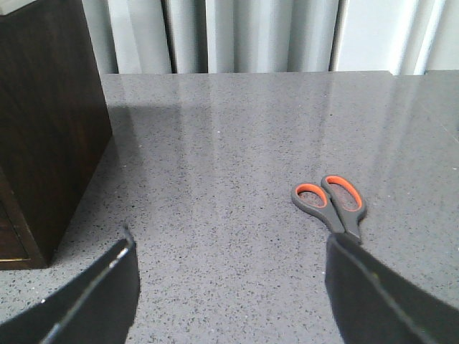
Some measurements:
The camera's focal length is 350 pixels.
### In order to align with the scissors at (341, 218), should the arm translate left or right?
Right

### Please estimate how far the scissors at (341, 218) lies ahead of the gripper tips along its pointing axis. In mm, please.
Roughly 228 mm

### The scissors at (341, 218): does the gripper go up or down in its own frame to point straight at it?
Down

